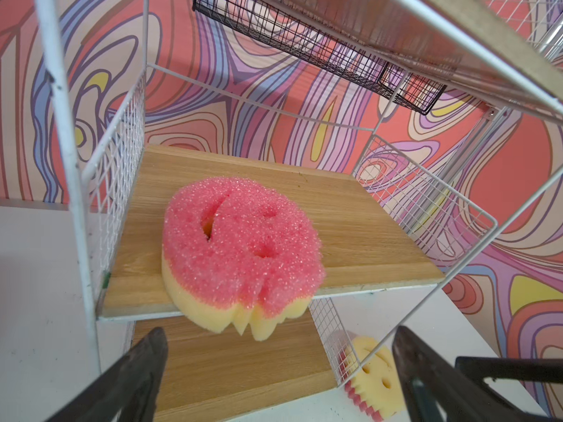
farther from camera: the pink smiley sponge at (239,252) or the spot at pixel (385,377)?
the spot at pixel (385,377)
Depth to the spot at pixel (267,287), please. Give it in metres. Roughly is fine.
0.12 metres
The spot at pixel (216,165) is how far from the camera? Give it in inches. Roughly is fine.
11 inches
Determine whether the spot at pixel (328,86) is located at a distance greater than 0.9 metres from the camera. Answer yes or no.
no
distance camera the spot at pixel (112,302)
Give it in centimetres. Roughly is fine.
13 centimetres
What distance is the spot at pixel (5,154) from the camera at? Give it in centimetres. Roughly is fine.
41 centimetres
